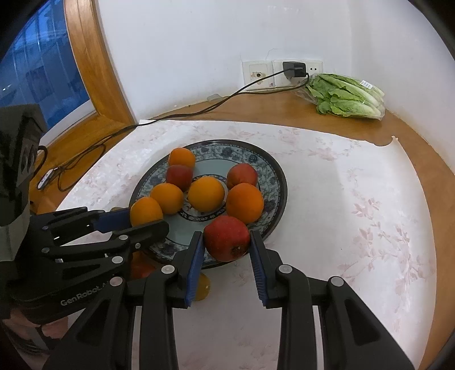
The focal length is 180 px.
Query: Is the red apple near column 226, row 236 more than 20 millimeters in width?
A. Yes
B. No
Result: A
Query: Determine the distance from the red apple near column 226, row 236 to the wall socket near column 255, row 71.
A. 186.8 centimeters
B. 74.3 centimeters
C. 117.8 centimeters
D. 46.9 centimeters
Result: D
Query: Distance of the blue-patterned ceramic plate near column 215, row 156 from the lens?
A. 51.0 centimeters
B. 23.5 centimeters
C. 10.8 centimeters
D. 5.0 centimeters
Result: B
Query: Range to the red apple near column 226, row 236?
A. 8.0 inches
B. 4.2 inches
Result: B
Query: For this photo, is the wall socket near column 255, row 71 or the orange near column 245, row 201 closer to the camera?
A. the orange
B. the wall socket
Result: A
